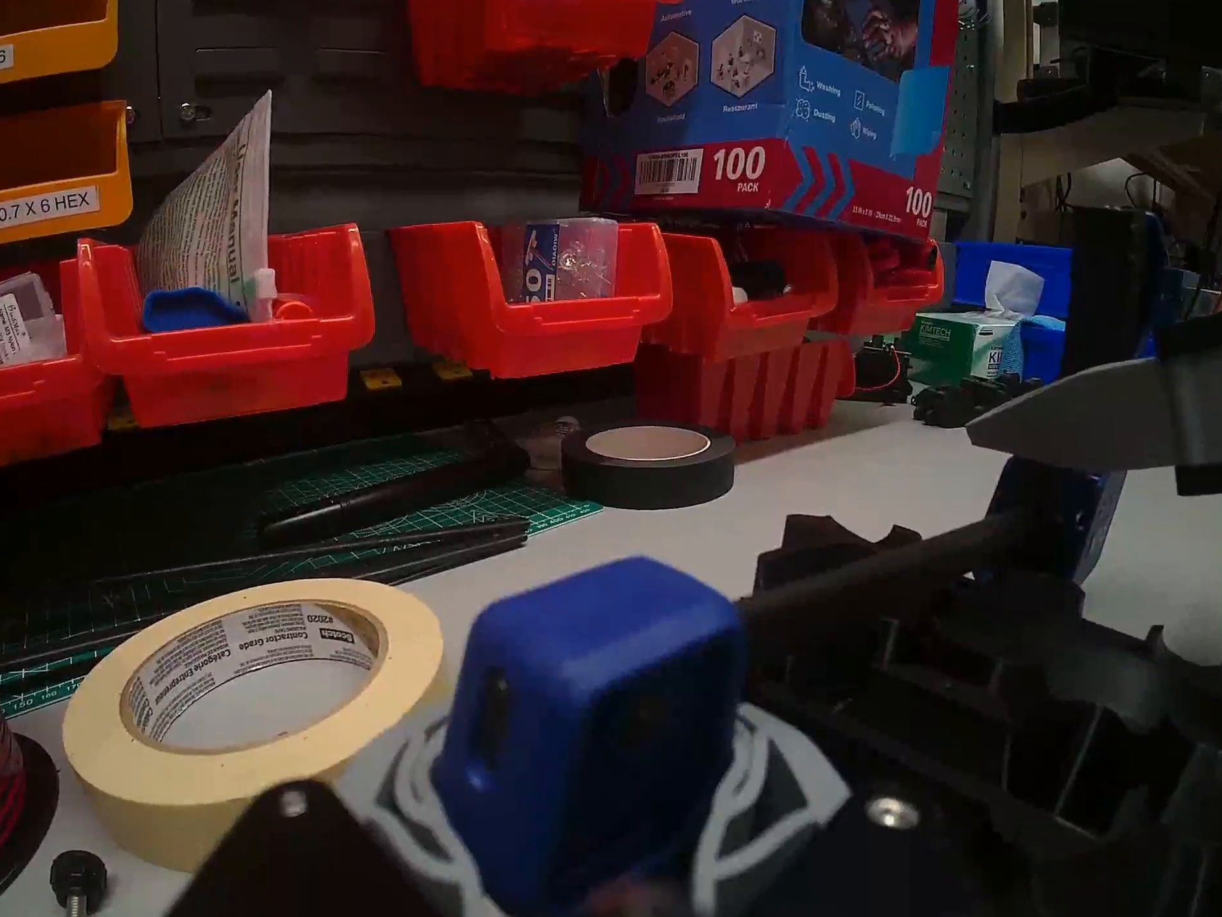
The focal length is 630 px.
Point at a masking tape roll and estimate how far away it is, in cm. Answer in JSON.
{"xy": [163, 798], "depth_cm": 13.3}
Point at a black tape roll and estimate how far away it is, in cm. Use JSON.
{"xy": [641, 463], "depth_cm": 35.8}
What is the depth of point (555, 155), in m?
0.456
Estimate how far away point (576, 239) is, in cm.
32.7
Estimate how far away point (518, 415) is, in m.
0.577
